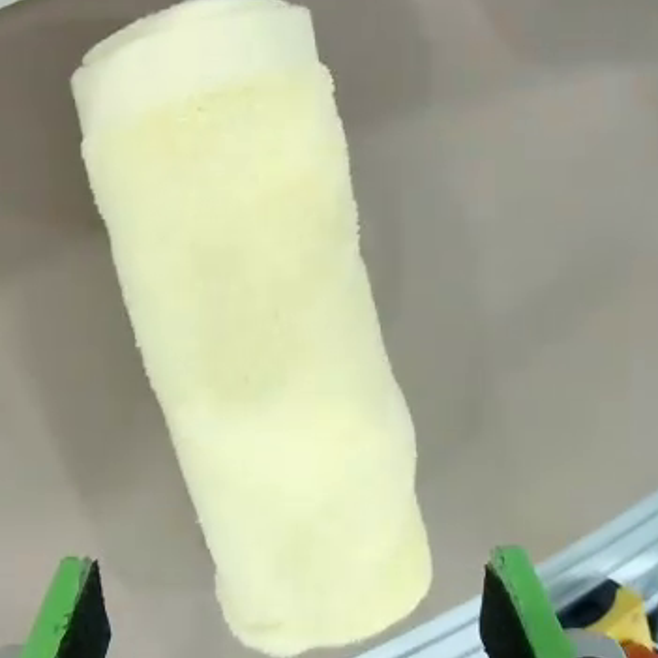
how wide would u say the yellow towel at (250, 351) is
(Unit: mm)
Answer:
A grasp on the yellow towel at (250, 351) requires a jaw opening of about 71 mm.
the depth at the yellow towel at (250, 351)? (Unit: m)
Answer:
From the lens, the yellow towel at (250, 351) is about 0.191 m away.
